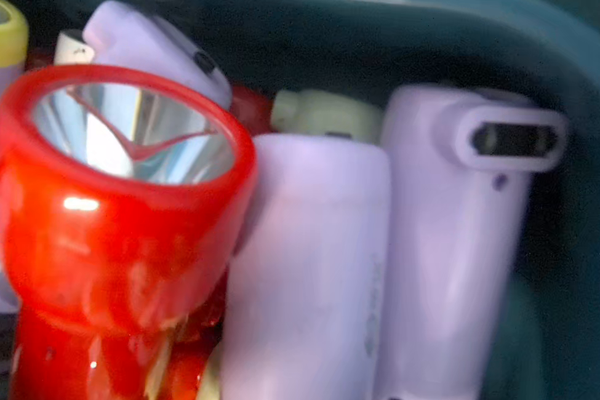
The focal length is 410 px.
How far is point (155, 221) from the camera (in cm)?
6.8
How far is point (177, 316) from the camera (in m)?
0.08
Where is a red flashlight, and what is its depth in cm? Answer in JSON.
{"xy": [85, 117], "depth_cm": 8.6}
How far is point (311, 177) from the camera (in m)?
0.09
